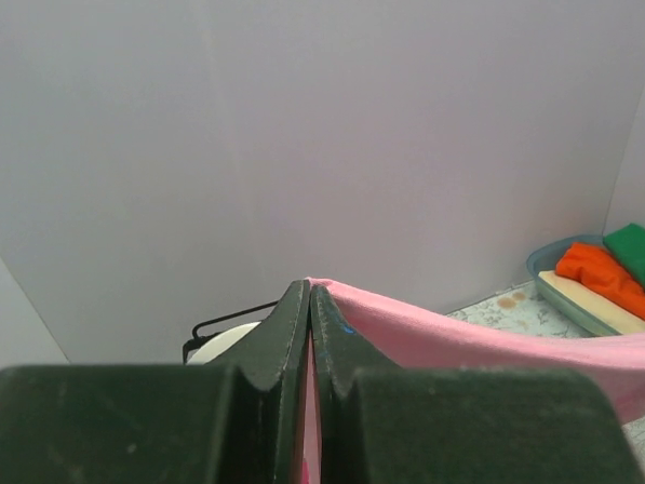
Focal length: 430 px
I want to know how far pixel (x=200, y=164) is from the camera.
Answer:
It's roughly 677 mm from the lens.
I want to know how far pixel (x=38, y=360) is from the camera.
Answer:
It's roughly 669 mm from the lens.
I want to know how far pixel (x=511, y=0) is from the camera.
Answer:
It's roughly 695 mm from the lens.
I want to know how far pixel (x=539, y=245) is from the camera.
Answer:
It's roughly 993 mm from the lens.
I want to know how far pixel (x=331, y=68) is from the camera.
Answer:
It's roughly 665 mm from the lens.
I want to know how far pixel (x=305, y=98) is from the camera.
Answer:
It's roughly 676 mm from the lens.
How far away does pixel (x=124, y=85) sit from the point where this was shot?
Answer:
594 mm from the camera.
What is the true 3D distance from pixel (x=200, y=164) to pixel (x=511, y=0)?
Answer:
Roughly 576 mm in a straight line.
